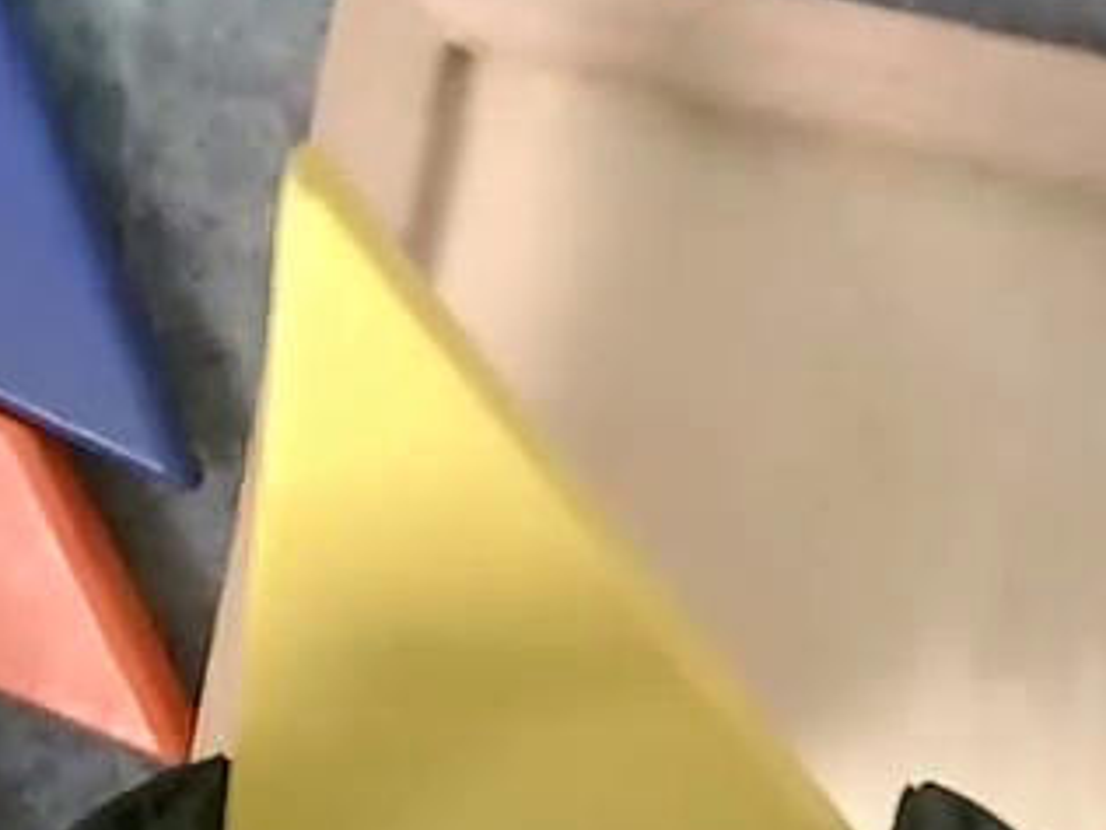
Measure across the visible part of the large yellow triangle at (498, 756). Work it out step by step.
True span: about 4.1 cm
Edges: (233, 735), (812, 782)
Span in the image = sqrt((812 - 233)^2 + (782 - 735)^2) = 581 px
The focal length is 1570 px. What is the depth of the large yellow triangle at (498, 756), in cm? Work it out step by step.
Distance = focal length * true span / span in the image = 1570 * 4.1 / 581 = 11.1 cm
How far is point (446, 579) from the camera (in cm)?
10.4
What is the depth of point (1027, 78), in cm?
12.9
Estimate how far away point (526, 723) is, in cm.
10.9
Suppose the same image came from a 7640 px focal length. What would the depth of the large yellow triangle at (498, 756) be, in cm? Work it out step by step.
Distance = focal length * true span / span in the image = 7640 * 4.1 / 581 = 53.9 cm
